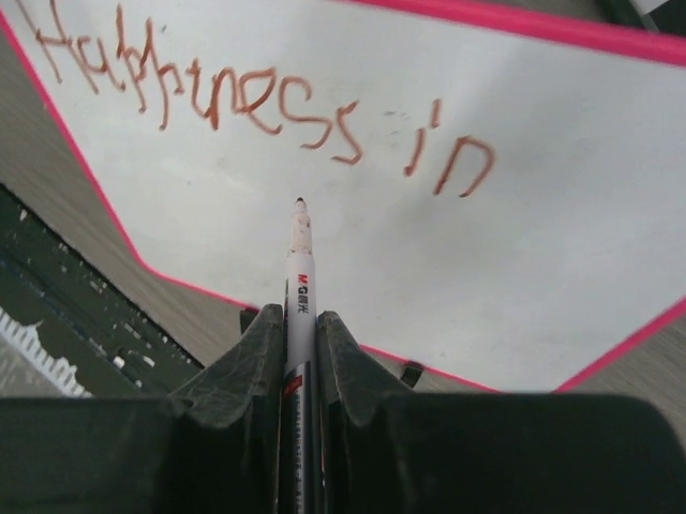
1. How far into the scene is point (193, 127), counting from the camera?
approximately 23.2 cm
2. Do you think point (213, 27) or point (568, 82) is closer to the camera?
point (568, 82)
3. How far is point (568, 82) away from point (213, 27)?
approximately 13.2 cm
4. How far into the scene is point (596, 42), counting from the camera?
approximately 14.4 cm
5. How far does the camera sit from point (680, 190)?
approximately 17.4 cm
